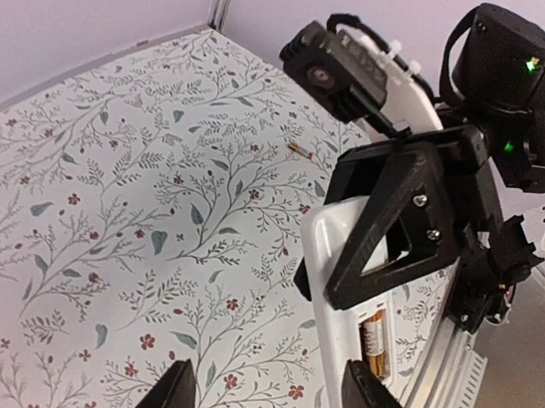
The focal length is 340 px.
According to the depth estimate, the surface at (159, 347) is 0.317 m from the camera.
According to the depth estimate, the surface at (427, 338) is 0.420 m from the camera.
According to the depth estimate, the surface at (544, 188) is 0.214 m from the camera.
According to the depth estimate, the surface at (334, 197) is 0.183 m from the camera.
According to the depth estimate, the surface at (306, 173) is 0.526 m from the camera.
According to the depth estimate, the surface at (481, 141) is 0.147 m from the camera.
